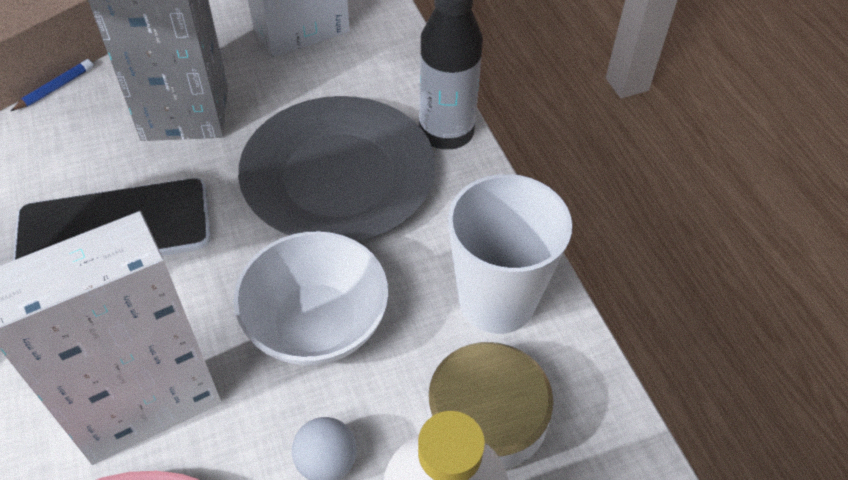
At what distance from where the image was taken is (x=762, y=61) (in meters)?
2.135

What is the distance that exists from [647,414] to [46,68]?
0.608 meters

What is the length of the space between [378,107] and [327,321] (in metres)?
0.221

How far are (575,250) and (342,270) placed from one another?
1.184 meters

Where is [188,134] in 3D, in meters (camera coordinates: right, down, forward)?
(-0.209, -0.094, 0.740)

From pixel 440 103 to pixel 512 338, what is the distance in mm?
209

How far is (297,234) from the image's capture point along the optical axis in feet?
2.087

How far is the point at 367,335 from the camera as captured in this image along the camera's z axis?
584mm

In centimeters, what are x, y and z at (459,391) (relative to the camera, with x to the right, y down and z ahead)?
(2.4, 10.2, 56.3)

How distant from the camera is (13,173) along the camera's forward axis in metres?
0.719

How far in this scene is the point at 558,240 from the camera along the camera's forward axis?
58.5 centimetres

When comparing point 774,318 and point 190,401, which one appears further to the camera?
point 774,318

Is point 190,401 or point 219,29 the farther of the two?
point 219,29

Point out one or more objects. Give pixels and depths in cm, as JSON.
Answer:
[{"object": "cup", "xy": [508, 239], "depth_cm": 63.5}, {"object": "bowl", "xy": [311, 297], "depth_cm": 64.3}]

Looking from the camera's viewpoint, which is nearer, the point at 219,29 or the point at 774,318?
the point at 219,29

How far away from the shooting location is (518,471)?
56.7 centimetres

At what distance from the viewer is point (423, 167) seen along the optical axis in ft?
2.334

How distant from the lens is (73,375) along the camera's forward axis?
48.3cm
